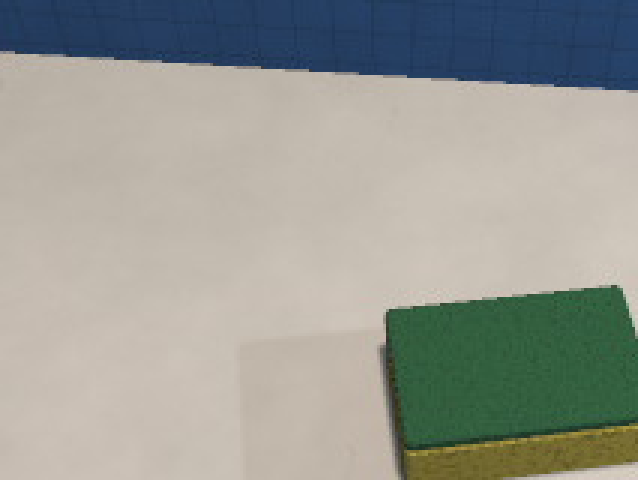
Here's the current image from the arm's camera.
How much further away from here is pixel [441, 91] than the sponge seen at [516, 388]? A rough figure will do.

16cm.

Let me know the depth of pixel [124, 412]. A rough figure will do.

44cm.

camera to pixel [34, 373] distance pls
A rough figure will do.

45cm.

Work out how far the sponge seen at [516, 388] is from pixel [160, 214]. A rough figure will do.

19cm.

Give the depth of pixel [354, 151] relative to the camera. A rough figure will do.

52cm.

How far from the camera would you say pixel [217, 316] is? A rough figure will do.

47cm.

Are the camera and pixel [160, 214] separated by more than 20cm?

Yes.

